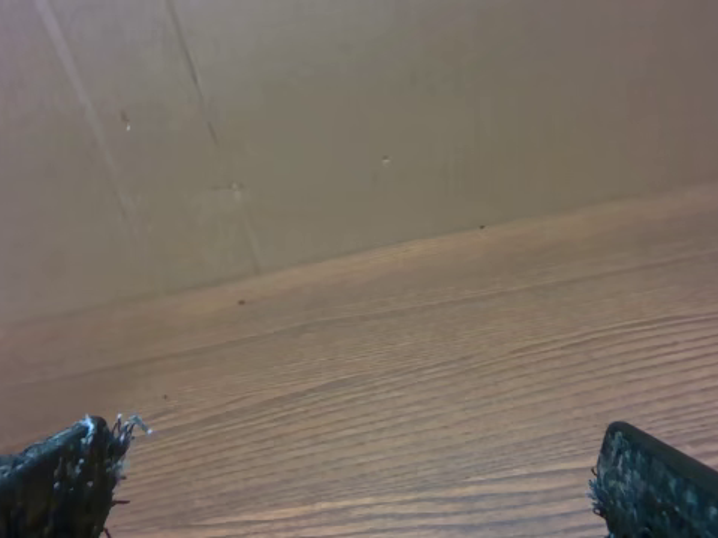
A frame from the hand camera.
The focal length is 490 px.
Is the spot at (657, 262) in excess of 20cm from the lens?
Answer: Yes
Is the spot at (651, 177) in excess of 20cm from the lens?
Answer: Yes
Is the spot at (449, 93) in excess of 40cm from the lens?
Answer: Yes
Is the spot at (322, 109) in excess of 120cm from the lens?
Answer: No
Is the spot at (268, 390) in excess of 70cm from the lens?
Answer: No
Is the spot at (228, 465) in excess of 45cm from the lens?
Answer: No
